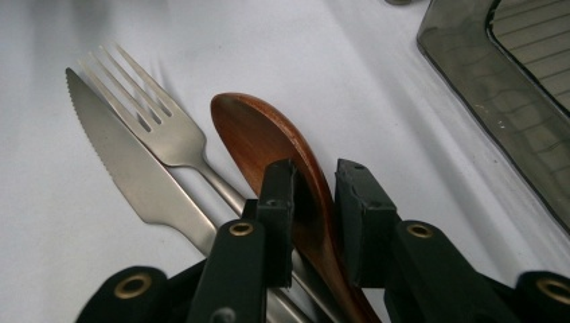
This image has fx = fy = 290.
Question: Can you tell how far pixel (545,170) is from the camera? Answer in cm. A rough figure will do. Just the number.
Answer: 11

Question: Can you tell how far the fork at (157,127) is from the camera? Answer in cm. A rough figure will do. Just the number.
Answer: 14

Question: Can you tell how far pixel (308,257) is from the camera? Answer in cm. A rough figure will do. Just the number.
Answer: 9

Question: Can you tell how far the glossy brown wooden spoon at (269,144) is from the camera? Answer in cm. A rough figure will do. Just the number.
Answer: 9

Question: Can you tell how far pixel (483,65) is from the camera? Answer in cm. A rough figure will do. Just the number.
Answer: 12

